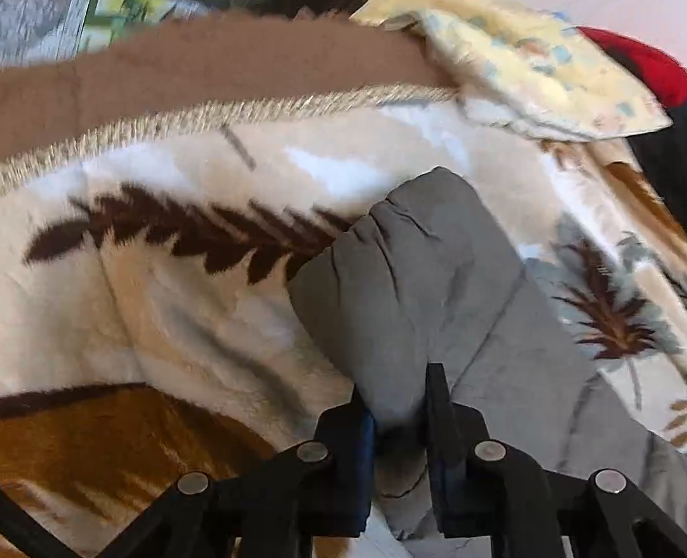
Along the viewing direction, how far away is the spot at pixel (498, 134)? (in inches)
The camera is 10 inches from the spot at pixel (498, 134).

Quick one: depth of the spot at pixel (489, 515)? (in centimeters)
Approximately 6 centimeters.

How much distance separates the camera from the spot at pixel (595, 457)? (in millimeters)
I'd estimate 142 millimeters.

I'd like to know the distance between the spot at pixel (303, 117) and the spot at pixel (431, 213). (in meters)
Looks like 0.10 meters.

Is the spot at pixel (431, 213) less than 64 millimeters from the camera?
No

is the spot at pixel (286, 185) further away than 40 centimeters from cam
No

